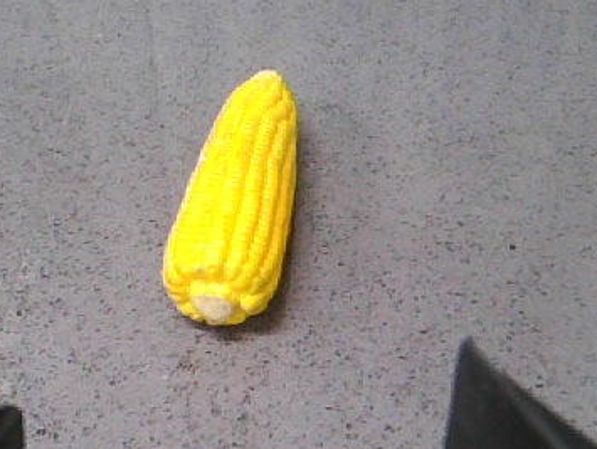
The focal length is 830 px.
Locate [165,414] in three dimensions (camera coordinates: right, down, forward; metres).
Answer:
(-0.053, 0.077, 0.332)

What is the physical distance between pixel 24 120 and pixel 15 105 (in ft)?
0.062

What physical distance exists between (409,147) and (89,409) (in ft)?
0.768

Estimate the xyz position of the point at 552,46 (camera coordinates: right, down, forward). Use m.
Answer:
(0.163, -0.115, 0.556)

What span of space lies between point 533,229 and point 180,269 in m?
0.183

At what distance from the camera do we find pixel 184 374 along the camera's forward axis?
0.347 metres

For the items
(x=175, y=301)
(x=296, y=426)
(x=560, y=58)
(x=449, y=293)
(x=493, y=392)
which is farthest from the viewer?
(x=560, y=58)

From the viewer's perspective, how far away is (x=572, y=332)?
0.373 metres

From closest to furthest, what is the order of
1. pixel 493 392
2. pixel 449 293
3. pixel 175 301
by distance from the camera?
1. pixel 493 392
2. pixel 175 301
3. pixel 449 293

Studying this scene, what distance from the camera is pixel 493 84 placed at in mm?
521

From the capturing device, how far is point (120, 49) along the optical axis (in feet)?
1.796

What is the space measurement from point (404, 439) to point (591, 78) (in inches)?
11.66

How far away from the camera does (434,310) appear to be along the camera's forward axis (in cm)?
37.9

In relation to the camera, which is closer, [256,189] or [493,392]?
[493,392]

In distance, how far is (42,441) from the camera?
32.0cm

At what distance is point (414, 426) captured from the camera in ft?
1.094

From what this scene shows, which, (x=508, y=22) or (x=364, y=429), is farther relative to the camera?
(x=508, y=22)

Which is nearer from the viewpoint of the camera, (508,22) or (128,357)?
(128,357)

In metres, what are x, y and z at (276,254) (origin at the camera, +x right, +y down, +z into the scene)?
(-0.010, 0.013, 0.359)

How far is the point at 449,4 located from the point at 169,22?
0.653 feet

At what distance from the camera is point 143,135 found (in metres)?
0.474

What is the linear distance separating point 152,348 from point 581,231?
0.216 m

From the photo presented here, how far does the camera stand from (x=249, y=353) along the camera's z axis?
356mm
